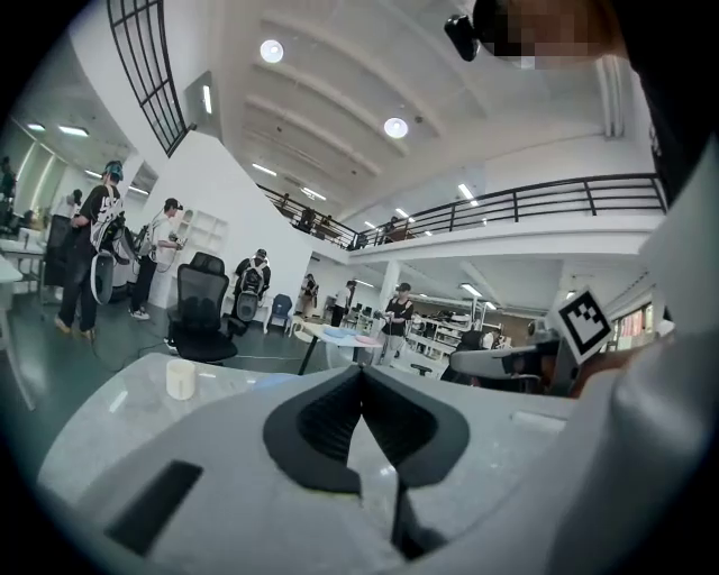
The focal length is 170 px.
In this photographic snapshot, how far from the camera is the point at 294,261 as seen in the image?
3.719 metres

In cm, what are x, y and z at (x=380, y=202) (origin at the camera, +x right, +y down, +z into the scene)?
(68.3, -265.5, 532.1)

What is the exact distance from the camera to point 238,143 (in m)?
3.789

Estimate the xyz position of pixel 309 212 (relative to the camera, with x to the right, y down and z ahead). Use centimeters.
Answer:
(-168.3, -233.3, 532.9)

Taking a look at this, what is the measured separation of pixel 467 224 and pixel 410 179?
247.9cm

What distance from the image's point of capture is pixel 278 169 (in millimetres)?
4965

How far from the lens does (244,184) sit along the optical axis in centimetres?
283.7

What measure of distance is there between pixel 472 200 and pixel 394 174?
293.9cm

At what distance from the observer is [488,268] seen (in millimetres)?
3444

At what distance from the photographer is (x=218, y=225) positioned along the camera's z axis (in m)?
2.603

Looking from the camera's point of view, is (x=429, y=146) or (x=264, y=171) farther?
(x=264, y=171)

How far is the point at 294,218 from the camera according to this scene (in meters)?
5.085

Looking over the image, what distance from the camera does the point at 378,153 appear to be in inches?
180.67

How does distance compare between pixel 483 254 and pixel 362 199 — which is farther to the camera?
pixel 362 199

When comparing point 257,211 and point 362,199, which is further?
point 362,199

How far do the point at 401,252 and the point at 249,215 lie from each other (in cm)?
347.0

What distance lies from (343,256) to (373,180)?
9.967 ft

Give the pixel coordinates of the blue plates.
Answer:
[279, 382]
